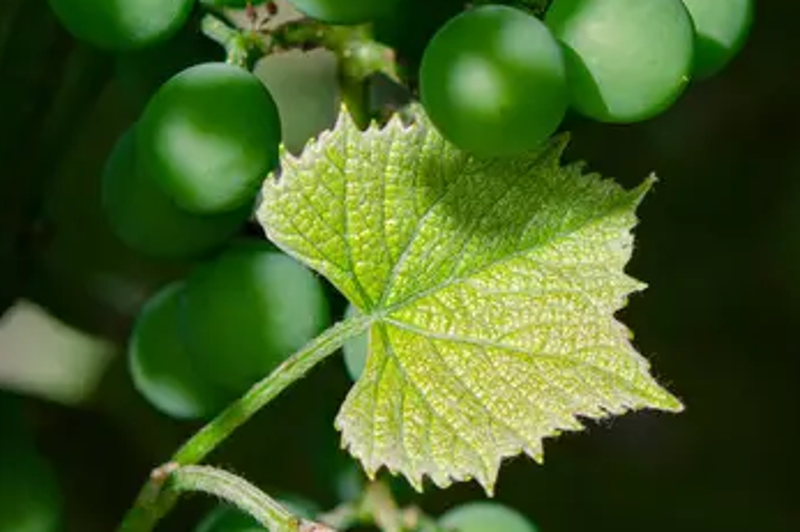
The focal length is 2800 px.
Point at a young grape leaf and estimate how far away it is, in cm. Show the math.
Position in the image: (466, 293)
Edge pixels: (314, 141), (582, 418)
Size in the image = sqrt((582 - 314)^2 + (418 - 141)^2) = 385 px
Real size ≈ 3.3 cm
Distance from the camera = focal length * real size / size in the image = 2800 * 3.3 / 385 = 24.0 cm
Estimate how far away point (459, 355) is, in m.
0.241
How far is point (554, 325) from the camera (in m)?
0.241
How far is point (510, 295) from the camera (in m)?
0.242
